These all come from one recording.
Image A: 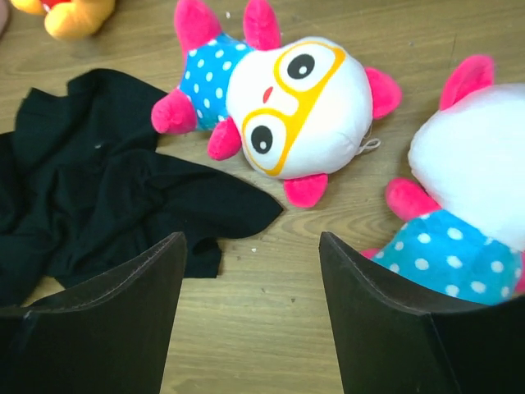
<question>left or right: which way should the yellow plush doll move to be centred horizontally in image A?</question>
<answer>right</answer>
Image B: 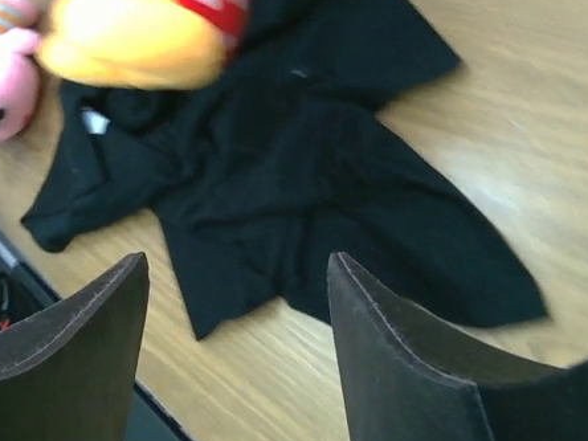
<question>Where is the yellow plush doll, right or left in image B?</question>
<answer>left</answer>
